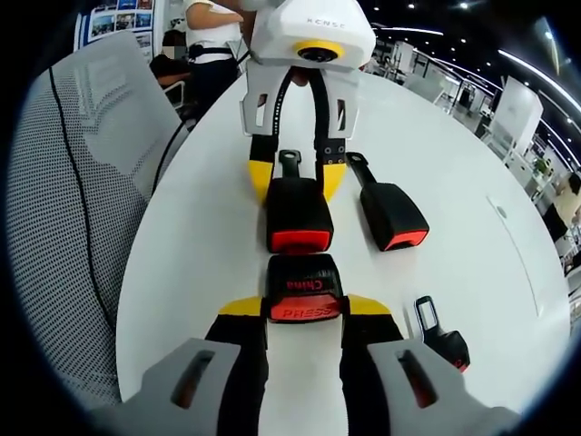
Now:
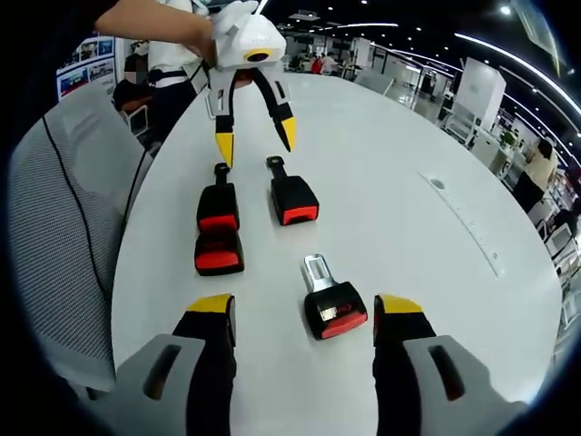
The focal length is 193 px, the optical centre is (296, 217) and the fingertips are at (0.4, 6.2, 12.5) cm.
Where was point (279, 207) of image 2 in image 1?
[383, 226]
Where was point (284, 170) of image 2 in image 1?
[370, 172]
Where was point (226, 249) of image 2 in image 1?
[326, 290]
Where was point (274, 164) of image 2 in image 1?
[356, 163]
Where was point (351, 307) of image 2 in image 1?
[461, 361]
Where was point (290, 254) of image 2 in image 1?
[393, 292]
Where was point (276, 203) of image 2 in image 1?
[373, 219]
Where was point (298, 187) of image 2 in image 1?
[402, 201]
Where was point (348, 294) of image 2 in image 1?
[458, 346]
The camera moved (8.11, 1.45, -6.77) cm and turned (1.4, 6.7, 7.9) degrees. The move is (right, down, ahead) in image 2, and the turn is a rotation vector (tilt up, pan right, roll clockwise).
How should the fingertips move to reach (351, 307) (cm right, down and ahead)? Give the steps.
Match in image 1: (461, 361)
Lens distortion: too large to triangulate
Depth ≈ 15.1 cm
Right of the camera ≈ 4.8 cm
Down from the camera ≈ 7.8 cm
From the fingertips = (right, down, depth) − fingertips = (4.8, 7.8, 15.1) − (0.4, 6.2, 12.5) = (4.4, 1.6, 2.6) cm
Would closing now pinch that exact spot? no
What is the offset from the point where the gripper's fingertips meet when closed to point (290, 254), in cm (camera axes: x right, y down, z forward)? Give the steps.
Match in image 1: (393, 292)
Lens distortion: too large to triangulate
Depth ≈ 21.9 cm
Right of the camera = (x − centre x) × depth ÷ focal length = (290 − 296) × 21.9 ÷ 193 = -0.7 cm
Down from the camera = (y − centre y) × depth ÷ focal length = (254 − 217) × 21.9 ÷ 193 = 4.2 cm
From the fingertips = (right, down, depth) − fingertips = (-0.7, 4.2, 21.9) − (0.4, 6.2, 12.5) = (-1.1, -2.0, 9.4) cm
Would closing now pinch that exact spot? no
